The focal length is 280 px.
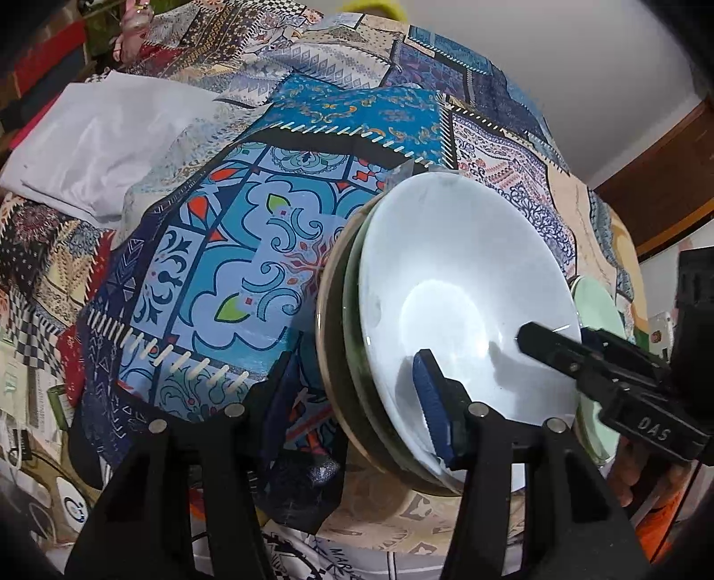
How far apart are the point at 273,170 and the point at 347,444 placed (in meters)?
0.163

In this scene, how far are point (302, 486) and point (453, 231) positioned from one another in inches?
5.50

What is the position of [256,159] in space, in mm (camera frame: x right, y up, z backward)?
(-69, 87, -162)

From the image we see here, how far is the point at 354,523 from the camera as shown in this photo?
0.095 m

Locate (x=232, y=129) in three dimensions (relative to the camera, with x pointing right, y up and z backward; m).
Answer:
(-0.131, 0.166, -0.230)

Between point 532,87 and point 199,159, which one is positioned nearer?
point 199,159

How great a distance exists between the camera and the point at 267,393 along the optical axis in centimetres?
8.2

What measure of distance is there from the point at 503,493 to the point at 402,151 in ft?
0.714

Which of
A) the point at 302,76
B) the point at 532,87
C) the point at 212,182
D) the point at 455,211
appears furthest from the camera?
the point at 532,87

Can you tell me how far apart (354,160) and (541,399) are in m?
0.186

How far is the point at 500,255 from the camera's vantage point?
0.136 metres

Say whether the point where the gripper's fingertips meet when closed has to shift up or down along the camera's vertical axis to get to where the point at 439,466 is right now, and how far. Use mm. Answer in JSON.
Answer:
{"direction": "down", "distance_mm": 21}

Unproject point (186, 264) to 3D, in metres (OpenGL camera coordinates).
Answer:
(-0.086, 0.012, -0.119)

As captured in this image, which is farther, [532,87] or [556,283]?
[532,87]

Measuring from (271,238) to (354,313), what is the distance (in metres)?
0.078

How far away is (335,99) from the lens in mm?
217

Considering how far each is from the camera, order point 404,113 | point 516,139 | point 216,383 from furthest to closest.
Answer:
point 516,139
point 404,113
point 216,383

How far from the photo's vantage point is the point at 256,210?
143 mm

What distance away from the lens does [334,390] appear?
0.278 feet

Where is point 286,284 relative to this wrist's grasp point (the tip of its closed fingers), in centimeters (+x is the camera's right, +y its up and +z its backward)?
(-3.4, 3.7, 0.0)

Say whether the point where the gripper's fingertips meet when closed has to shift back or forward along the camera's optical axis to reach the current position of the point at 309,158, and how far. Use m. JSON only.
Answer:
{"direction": "forward", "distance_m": 0.039}

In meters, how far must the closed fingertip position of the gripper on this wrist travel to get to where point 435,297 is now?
0.050

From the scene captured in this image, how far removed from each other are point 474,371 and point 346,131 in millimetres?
187

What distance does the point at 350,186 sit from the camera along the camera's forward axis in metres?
0.164

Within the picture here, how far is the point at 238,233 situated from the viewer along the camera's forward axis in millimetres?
135

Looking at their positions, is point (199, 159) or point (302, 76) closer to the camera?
point (199, 159)

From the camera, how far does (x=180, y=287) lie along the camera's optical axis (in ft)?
0.372
